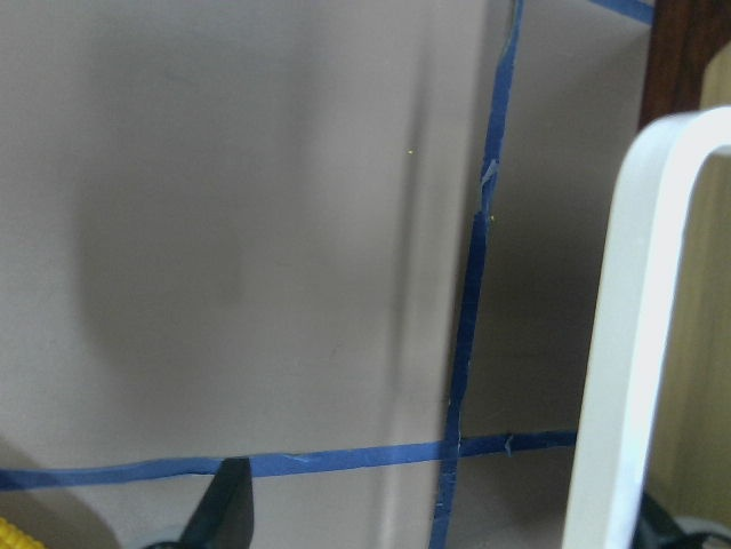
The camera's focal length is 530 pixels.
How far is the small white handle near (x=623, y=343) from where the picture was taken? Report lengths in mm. 110 millimeters
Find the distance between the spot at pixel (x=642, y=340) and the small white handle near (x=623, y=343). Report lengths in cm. 0.4 centimeters
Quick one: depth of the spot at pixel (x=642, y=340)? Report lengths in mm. 107 millimeters
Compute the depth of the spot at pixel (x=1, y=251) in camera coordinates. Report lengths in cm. 19.0 centimeters
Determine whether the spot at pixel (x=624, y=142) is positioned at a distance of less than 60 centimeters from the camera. yep
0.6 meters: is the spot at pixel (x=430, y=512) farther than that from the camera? nope
